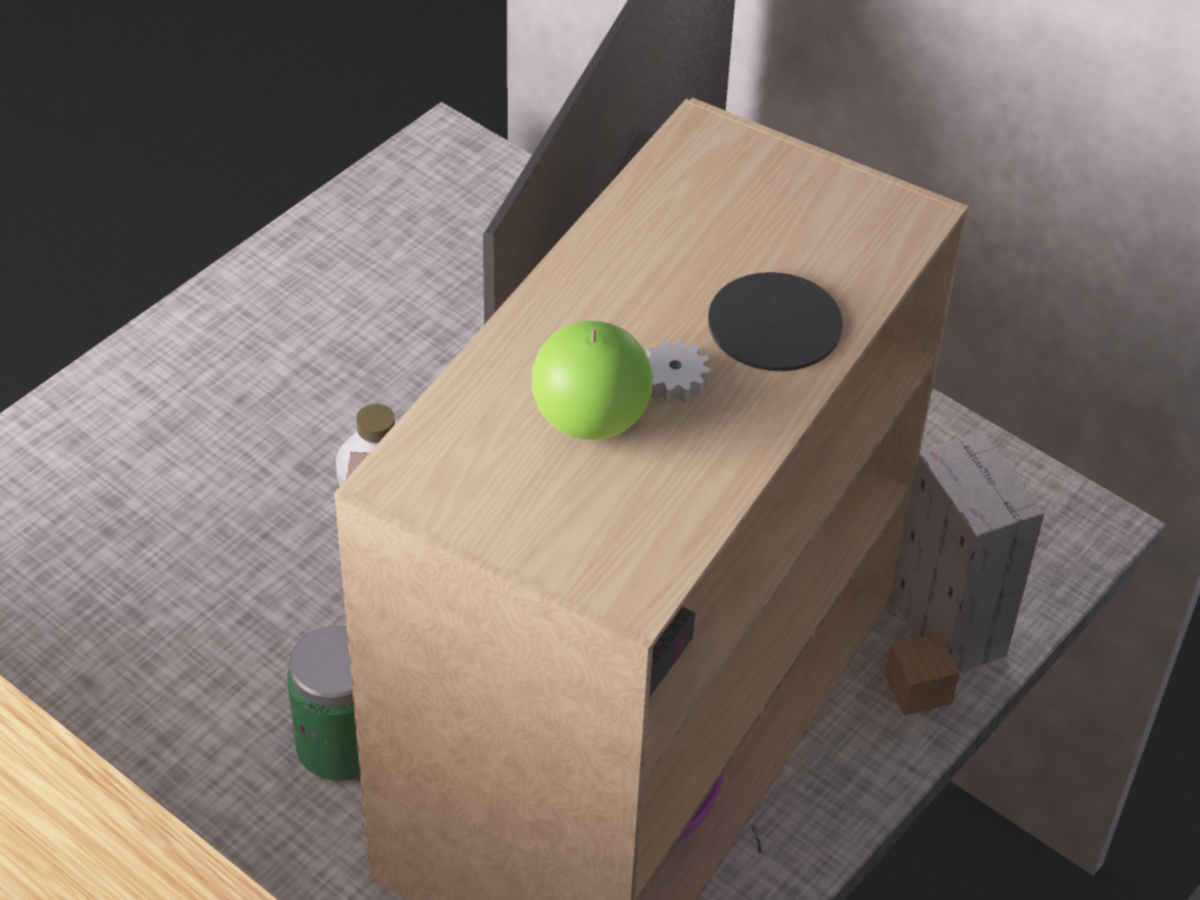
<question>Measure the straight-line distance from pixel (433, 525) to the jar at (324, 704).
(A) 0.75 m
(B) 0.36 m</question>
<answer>B</answer>
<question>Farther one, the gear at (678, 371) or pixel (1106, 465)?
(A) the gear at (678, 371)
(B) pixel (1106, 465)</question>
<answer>B</answer>
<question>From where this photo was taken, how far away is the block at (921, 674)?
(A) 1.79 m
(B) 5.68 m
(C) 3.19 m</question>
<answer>A</answer>
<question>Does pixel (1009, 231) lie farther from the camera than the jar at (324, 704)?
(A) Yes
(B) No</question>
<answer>A</answer>
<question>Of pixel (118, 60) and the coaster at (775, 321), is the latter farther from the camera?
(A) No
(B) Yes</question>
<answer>A</answer>
